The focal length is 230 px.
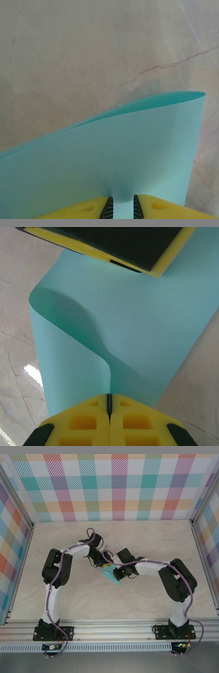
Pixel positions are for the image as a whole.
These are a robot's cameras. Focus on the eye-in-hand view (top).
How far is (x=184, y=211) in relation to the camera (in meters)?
0.069

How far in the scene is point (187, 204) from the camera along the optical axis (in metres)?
0.138

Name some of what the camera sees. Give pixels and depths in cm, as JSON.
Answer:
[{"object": "sheet", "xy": [110, 154], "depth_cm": 8.0}]

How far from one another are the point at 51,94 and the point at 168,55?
0.149 ft

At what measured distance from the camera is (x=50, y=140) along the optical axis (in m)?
0.065

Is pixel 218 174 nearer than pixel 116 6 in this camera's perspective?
No

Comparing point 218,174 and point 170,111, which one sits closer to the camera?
point 170,111

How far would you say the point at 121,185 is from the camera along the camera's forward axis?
0.294 feet

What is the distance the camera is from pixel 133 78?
77 millimetres

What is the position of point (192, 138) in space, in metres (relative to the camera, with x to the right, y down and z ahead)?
(0.042, 0.015, 0.112)

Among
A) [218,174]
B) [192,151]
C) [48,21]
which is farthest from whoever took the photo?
[218,174]

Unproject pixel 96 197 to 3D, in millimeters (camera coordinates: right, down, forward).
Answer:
(-5, 32, 82)

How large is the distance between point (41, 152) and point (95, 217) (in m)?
0.026

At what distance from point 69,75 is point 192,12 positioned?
5.3 cm

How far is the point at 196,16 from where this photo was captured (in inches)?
3.33

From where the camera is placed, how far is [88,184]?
0.257 feet

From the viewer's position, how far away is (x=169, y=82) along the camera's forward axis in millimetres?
88

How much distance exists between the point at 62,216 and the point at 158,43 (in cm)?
6.4
